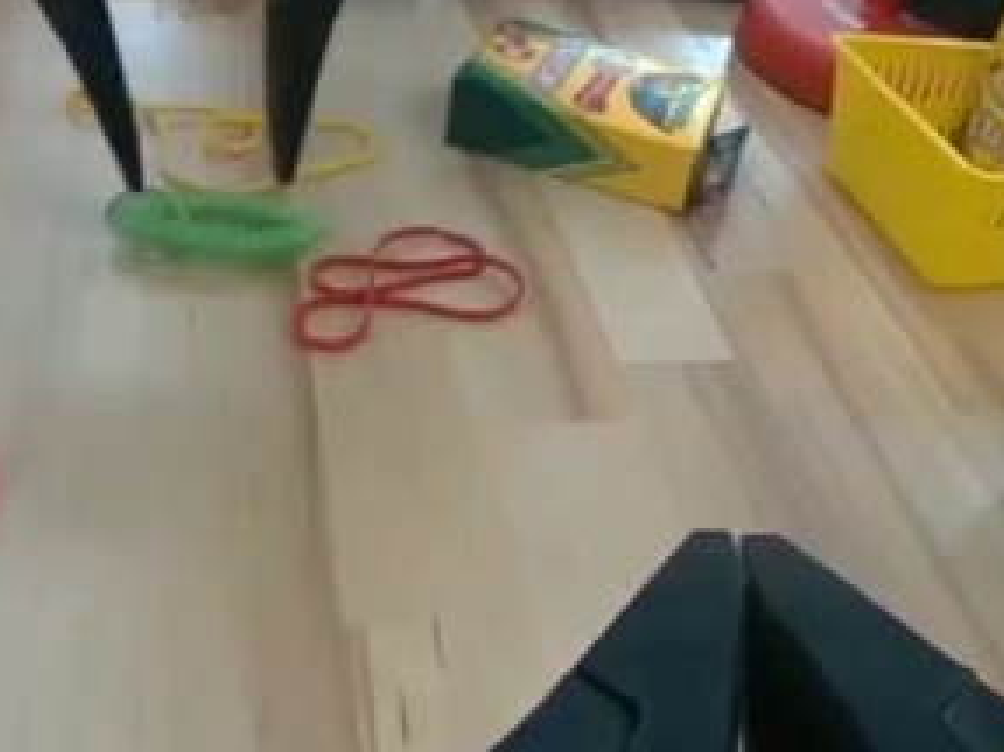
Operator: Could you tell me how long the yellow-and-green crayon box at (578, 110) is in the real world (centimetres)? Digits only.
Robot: 11.7
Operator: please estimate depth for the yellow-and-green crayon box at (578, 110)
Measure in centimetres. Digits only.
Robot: 42.5
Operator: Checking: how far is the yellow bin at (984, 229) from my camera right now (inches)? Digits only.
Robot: 16.2
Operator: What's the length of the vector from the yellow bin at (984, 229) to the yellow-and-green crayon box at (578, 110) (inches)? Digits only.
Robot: 6.1
